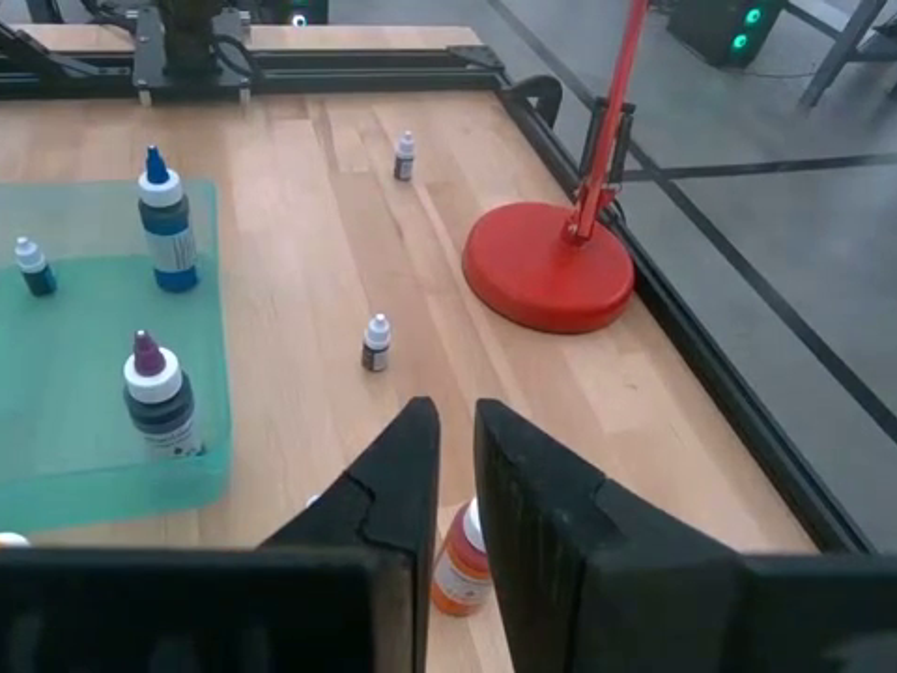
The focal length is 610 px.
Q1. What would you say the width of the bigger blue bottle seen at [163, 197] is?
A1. 31 millimeters.

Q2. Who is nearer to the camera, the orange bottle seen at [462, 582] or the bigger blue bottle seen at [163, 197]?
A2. The orange bottle.

